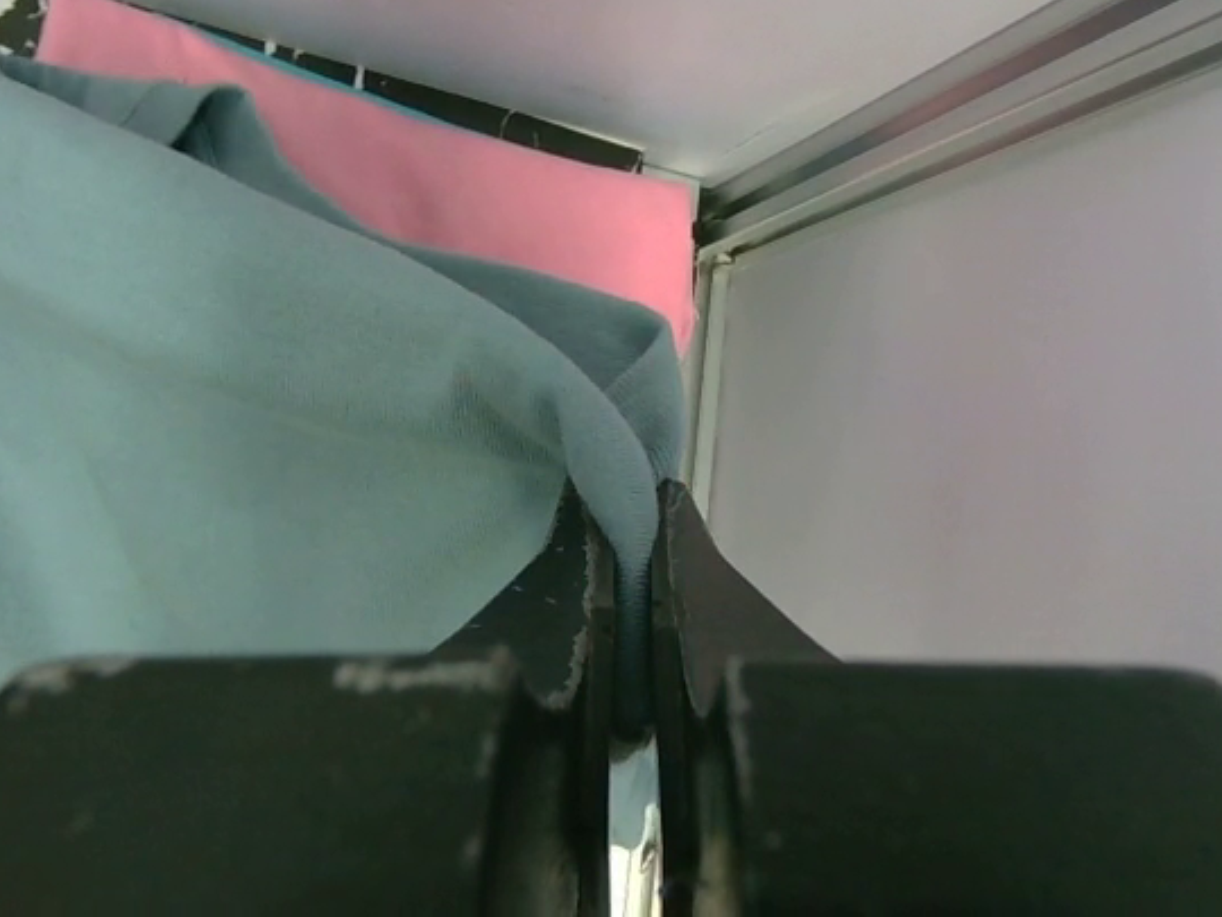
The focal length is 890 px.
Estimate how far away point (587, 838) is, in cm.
6.1
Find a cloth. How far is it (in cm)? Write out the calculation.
Location: (437, 186)
Opposite edges: (46, 20), (691, 272)
Apparent size = √((691 - 46)² + (272 - 20)²) = 692 px
True size ≈ 23.0 cm
Distance = focal length · true size / apparent size = 890 · 23.0 / 692 = 29.6 cm
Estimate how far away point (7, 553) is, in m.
0.180
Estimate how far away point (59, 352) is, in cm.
17.0
